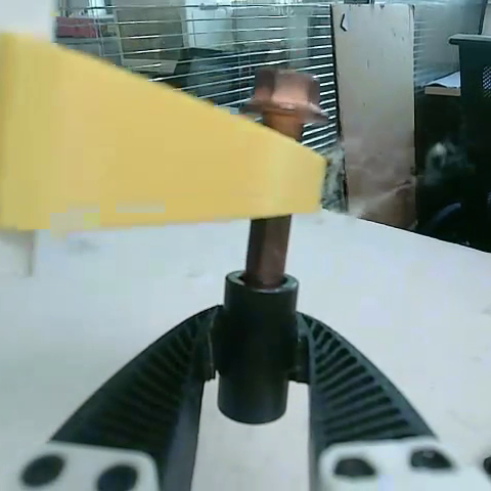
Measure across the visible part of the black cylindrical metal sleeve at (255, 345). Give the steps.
True span ≈ 3.9 cm
Endpoints: (254, 423), (256, 289)
Apparent span = sqrt((256 - 254)^2 + (423 - 289)^2) = 134 px
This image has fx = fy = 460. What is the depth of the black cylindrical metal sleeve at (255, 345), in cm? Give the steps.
Depth = focal length * true span / apparent span = 460 * 3.9 / 134 = 13.4 cm
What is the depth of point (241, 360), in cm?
12.9
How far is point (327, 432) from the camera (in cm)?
8.6
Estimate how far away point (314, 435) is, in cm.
8.6
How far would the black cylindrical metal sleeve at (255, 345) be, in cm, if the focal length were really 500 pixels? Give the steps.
Depth = focal length * true span / apparent span = 500 * 3.9 / 134 = 14.6 cm
